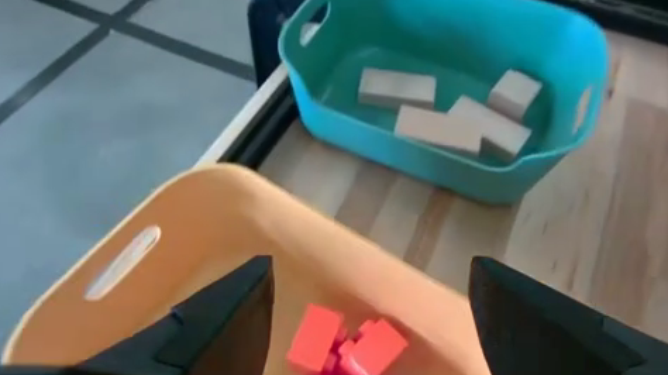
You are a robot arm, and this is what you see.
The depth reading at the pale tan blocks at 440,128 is 32.4 cm.
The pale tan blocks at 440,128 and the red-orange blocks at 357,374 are 17.8 cm apart.
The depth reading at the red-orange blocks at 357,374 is 22.7 cm.
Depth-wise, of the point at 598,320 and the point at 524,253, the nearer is the point at 598,320.
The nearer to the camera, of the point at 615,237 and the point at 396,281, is the point at 396,281.
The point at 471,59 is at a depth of 39.0 cm.
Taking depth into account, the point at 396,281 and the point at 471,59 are 24.4 cm apart.
